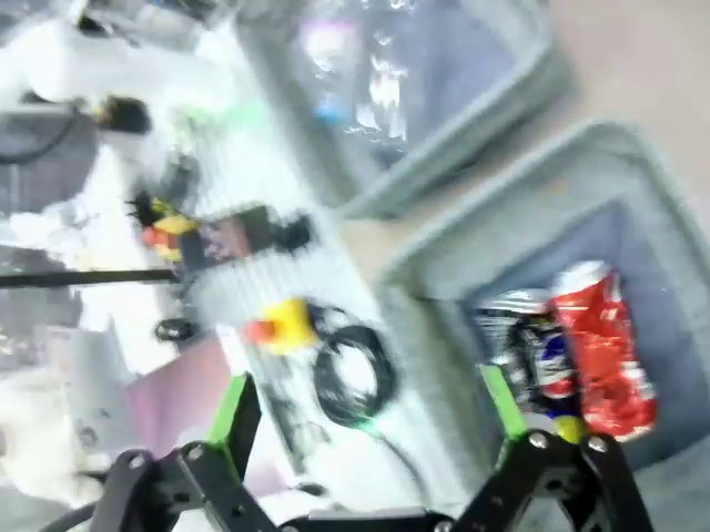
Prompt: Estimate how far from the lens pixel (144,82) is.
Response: Approximately 61.0 centimeters.

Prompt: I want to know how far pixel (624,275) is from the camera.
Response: Approximately 24.6 centimeters.

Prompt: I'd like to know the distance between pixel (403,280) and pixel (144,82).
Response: Approximately 63.2 centimeters.

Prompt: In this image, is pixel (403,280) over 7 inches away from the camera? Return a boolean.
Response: True

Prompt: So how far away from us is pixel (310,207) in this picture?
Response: Approximately 63.1 centimeters.

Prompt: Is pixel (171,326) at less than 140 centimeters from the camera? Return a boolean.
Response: True

